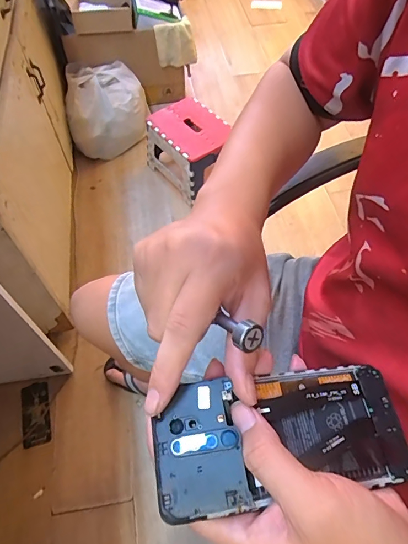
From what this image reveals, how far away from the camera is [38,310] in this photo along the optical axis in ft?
3.283

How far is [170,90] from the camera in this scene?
5.452ft

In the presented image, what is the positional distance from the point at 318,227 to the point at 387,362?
1085 mm

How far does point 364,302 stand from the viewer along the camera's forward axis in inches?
13.65

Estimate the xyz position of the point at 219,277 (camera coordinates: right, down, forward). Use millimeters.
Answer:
(9, 3, 238)

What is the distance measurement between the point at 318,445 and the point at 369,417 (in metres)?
0.043

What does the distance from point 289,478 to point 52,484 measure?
3.044 feet

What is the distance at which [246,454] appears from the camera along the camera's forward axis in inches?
8.60

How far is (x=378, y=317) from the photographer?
0.327m

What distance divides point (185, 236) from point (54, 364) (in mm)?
902

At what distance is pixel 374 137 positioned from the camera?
0.297 meters

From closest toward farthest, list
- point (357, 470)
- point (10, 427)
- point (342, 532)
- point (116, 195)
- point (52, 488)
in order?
1. point (342, 532)
2. point (357, 470)
3. point (52, 488)
4. point (10, 427)
5. point (116, 195)

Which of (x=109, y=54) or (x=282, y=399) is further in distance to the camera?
(x=109, y=54)

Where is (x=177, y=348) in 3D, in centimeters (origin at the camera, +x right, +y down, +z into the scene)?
(-1.5, 4.4, 23.0)

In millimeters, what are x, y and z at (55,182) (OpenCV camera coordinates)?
(-467, -281, 1247)

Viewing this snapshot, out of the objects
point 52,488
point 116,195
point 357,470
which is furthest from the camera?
point 116,195

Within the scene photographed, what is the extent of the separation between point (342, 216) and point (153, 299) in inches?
48.80

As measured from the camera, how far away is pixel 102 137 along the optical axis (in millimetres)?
1448

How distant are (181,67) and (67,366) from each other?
122.5 centimetres

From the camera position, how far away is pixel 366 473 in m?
0.245

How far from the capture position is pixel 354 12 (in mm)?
315

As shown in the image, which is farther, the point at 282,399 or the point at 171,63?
the point at 171,63

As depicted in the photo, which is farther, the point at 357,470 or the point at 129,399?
the point at 129,399
